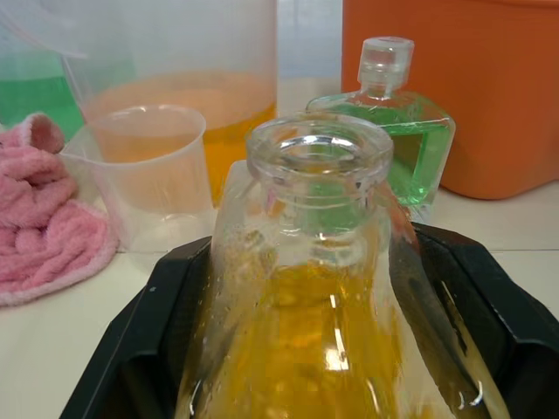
the spot at (31,296) distance from lens	21 cm
camera range gap the spot at (57,182) over the spot at (472,325)	22 cm
closer: the spot at (33,33) or the spot at (61,264)	The spot at (33,33)
the spot at (38,224) distance from viewpoint	25 cm
lens-to-spot at (124,251) distance	25 cm
Euclidean distance the spot at (61,264) to the spot at (38,224)	5 cm
the spot at (124,251) / the spot at (31,296) distance	6 cm
